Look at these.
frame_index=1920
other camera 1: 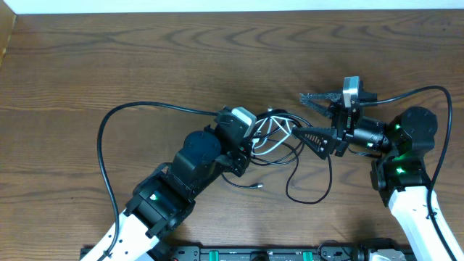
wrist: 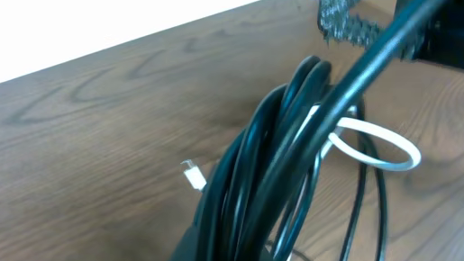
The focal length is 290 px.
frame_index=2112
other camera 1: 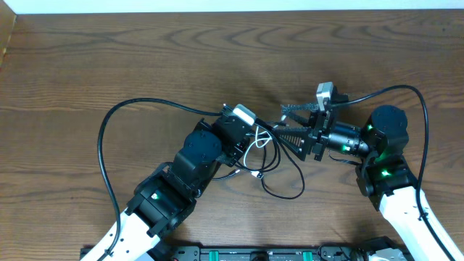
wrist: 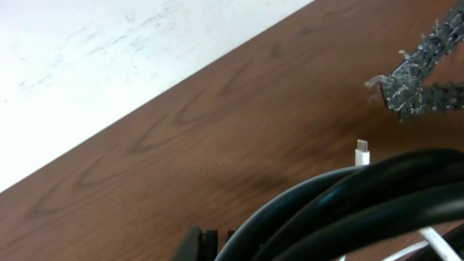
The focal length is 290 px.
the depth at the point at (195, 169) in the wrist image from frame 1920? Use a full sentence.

In camera coordinates, the point at (195, 169) in the wrist image from frame 1920 has a depth of 41.3 cm.

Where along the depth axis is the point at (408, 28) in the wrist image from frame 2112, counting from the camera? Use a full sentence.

The distance from the camera to the point at (408, 28) in the wrist image from frame 2112 comes out to 56.1 cm.

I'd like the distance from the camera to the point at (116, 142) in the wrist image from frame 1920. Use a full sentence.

The point at (116, 142) in the wrist image from frame 1920 lies at roughly 43.0 cm from the camera.

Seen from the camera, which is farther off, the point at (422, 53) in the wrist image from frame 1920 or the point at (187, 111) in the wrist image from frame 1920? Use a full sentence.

Of the point at (422, 53) in the wrist image from frame 1920 and the point at (187, 111) in the wrist image from frame 1920, the one with the larger depth is the point at (187, 111) in the wrist image from frame 1920.

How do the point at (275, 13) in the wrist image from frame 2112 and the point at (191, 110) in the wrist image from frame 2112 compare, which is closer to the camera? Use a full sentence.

Between the point at (275, 13) in the wrist image from frame 2112 and the point at (191, 110) in the wrist image from frame 2112, the one closer to the camera is the point at (191, 110) in the wrist image from frame 2112.

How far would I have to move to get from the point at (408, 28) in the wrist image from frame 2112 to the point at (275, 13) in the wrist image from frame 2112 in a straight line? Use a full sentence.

In the real scene, the point at (408, 28) in the wrist image from frame 2112 and the point at (275, 13) in the wrist image from frame 2112 are separated by 26.4 cm, point to point.

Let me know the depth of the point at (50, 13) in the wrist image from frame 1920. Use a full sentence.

In camera coordinates, the point at (50, 13) in the wrist image from frame 1920 has a depth of 47.1 cm.

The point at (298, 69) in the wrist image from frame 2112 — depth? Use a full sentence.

From the lens, the point at (298, 69) in the wrist image from frame 2112 is about 55.5 cm away.

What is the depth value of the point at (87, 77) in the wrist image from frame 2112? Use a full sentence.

Seen from the camera, the point at (87, 77) in the wrist image from frame 2112 lies at a depth of 50.9 cm.

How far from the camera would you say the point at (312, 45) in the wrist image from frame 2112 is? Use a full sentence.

The point at (312, 45) in the wrist image from frame 2112 appears at a camera distance of 59.4 cm.

